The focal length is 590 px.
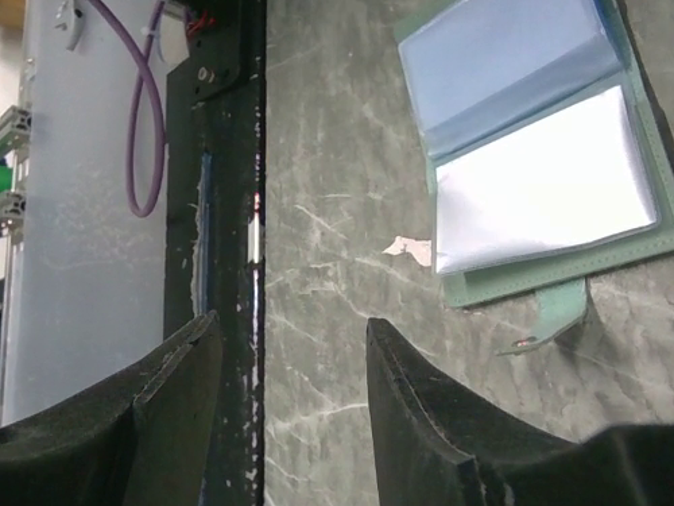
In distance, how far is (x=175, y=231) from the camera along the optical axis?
1.541 feet

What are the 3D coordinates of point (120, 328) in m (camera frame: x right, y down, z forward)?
(-0.197, 0.069, 0.523)

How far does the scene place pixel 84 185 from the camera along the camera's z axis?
62.6 centimetres

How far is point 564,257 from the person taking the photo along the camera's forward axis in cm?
24.7

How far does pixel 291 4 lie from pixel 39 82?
53.0cm

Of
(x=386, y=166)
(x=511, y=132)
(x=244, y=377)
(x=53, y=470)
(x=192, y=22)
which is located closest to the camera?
(x=53, y=470)

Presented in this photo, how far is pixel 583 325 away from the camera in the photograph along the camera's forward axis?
0.792 feet

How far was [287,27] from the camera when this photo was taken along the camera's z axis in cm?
40.3

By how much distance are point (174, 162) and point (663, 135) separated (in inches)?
14.39

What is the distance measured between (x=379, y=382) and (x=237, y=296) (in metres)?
0.306

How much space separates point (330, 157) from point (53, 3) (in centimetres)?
63.4

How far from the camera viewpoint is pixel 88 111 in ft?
2.106

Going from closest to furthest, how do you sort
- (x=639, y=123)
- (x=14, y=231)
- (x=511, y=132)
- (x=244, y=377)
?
(x=639, y=123), (x=511, y=132), (x=244, y=377), (x=14, y=231)

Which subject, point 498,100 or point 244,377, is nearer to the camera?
point 498,100

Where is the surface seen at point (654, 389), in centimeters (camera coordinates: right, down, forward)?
(11.7, 5.1, 22.0)

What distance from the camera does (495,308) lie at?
0.271m

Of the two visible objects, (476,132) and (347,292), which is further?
(347,292)

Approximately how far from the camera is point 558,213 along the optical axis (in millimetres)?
241

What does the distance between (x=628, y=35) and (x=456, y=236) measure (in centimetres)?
10.7

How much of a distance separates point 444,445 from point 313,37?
35.5 centimetres

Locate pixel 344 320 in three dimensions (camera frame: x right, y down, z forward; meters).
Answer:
(0.004, 0.038, 0.334)

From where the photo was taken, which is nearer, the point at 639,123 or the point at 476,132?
the point at 639,123

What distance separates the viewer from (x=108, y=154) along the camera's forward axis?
587 mm
